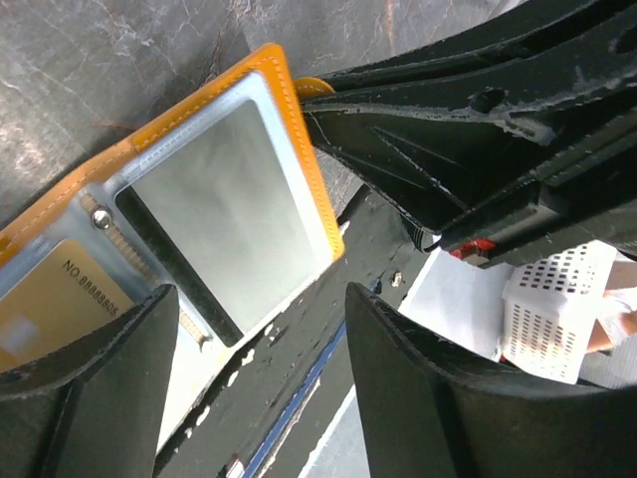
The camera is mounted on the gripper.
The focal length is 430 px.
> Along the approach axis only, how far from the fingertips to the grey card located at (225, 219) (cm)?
Around 2.2 cm forward.
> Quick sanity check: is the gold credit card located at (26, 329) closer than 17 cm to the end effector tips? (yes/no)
yes
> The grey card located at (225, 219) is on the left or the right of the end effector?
Easy: left.
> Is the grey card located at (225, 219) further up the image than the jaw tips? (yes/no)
Yes.
